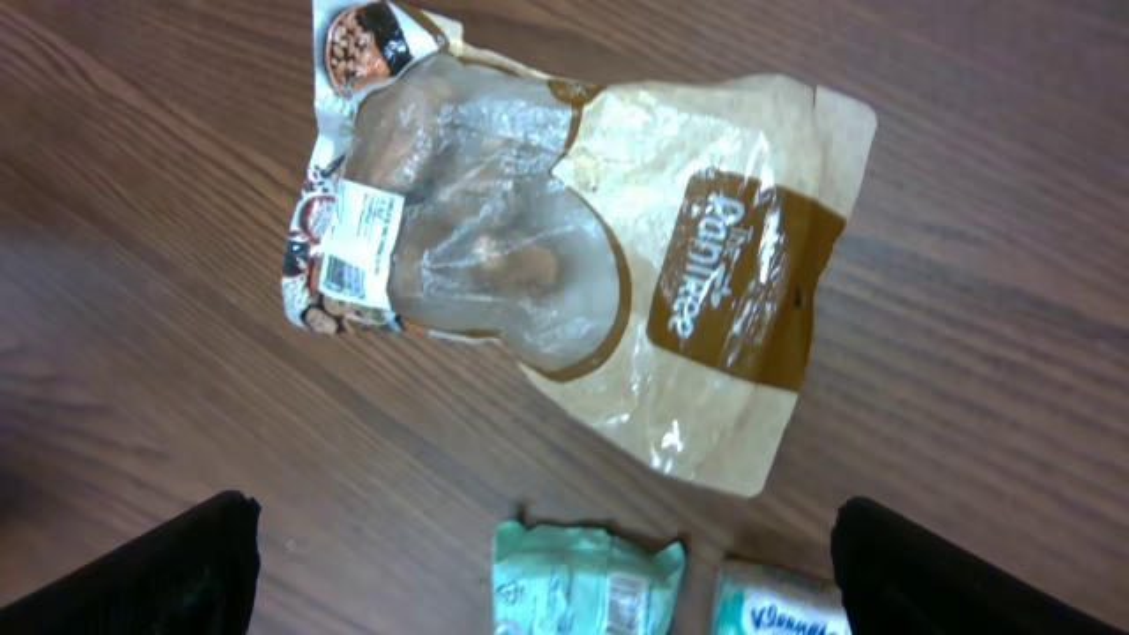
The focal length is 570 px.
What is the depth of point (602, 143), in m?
0.207
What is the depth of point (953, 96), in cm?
21.2
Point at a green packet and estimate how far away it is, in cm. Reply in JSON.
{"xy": [583, 584], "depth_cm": 23.2}
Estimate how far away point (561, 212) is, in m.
0.216
